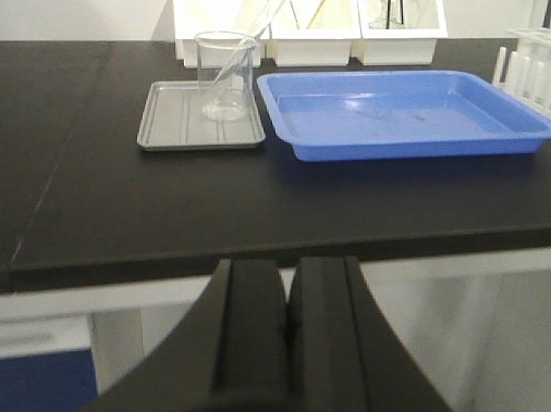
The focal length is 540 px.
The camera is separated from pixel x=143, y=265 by 43.1 centimeters.
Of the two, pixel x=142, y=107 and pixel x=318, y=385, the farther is pixel x=142, y=107.
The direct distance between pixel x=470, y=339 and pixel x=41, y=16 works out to 105.7 centimeters.
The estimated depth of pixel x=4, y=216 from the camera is 47.7 centimeters.
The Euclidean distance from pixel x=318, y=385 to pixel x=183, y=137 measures 57.4 centimeters.
